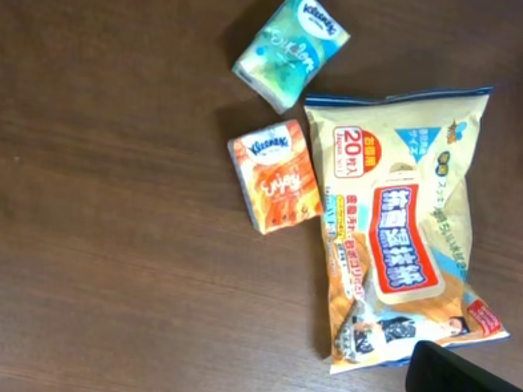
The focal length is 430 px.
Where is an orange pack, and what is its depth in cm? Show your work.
Location: (270, 156)
Edge pixels: (262, 130), (292, 225)
Size in the image = sqrt((292 - 262)**2 + (225 - 130)**2) = 100 px
Physical size ~ 7.4 cm
Depth = focal length * physical size / size in the image = 430 * 7.4 / 100 = 31.8 cm
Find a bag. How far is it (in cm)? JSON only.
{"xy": [394, 144], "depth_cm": 31.9}
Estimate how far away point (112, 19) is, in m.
0.323
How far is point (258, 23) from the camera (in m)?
0.335
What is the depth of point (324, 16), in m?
0.309
